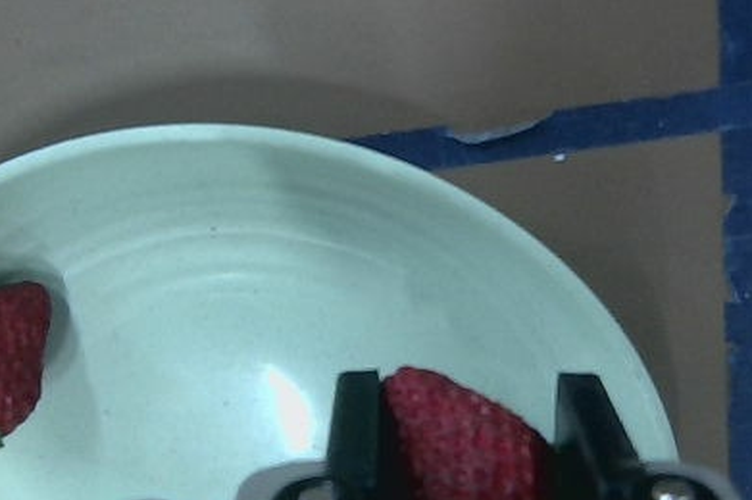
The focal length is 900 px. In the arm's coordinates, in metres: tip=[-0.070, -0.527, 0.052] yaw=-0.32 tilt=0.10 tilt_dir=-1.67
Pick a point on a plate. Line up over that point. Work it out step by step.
Plate: pixel (227, 266)
Spot straight below the gripper: (473, 425)
Error right in the picture ≈ -0.050 m
Error up in the picture ≈ 0.015 m
Picture right, in the arm's axes = (cos(yaw), sin(yaw)) = (cos(-0.32), sin(-0.32)) = (0.949, -0.315)
Picture up, in the arm's axes = (-sin(yaw), cos(yaw)) = (0.315, 0.949)
Move = error right · picture right + error up · picture up = -0.050 · (0.949, -0.315) + 0.015 · (0.315, 0.949) = (-0.043, 0.030) m
New position = tip + move = (-0.070, -0.527) + (-0.043, 0.030) = (-0.113, -0.497) m
Length of the move = √((-0.043)² + 0.030²) = 0.052 m
Lined up before the move (within 0.02 m)? 0.052 ≥ 0.02, so no
